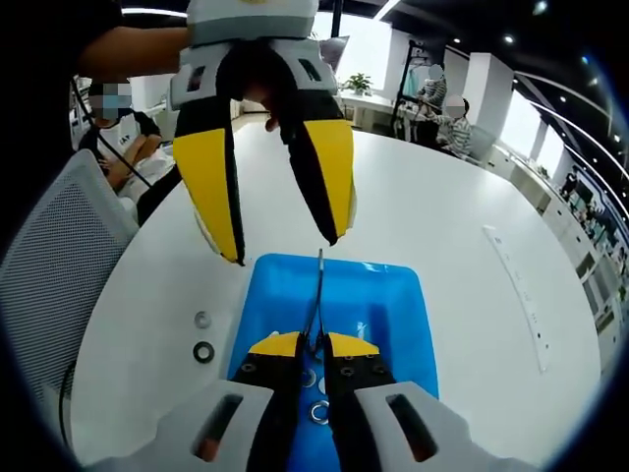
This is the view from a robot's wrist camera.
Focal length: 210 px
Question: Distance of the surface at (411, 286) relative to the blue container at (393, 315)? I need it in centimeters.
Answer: 3.3 centimeters

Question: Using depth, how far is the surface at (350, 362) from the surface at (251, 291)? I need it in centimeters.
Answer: 8.0 centimeters

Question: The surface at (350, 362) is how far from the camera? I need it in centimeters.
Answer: 7.6 centimeters

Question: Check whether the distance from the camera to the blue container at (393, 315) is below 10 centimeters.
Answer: no

